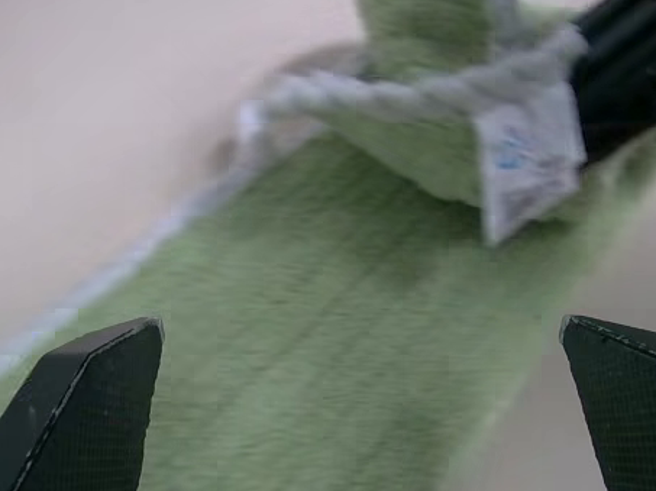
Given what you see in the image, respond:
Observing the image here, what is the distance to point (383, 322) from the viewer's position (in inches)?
6.15

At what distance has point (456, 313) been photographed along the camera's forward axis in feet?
0.52

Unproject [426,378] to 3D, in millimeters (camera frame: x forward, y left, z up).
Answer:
(145, -25, -34)

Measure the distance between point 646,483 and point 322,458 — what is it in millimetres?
72

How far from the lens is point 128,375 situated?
8.4 cm

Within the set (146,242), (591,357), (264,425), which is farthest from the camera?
(146,242)

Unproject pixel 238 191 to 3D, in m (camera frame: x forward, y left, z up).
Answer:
(0.198, 0.031, 0.018)

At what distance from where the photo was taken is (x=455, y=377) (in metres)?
0.15

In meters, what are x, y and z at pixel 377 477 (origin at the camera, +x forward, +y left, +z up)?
(0.127, -0.011, -0.053)

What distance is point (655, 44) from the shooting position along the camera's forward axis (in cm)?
14.7

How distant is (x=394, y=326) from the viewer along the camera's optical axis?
0.15 m

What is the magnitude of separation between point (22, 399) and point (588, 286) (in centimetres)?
15.1

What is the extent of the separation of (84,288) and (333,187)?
0.280 ft

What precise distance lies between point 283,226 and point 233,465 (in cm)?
7.8

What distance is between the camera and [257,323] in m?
0.16

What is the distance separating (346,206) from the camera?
18.4 centimetres

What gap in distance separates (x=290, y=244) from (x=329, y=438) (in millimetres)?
64

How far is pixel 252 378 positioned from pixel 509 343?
6.9cm

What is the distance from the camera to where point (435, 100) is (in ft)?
0.48

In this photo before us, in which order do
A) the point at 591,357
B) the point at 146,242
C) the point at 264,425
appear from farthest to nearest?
the point at 146,242, the point at 264,425, the point at 591,357

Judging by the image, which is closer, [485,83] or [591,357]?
[591,357]

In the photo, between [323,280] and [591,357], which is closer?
[591,357]
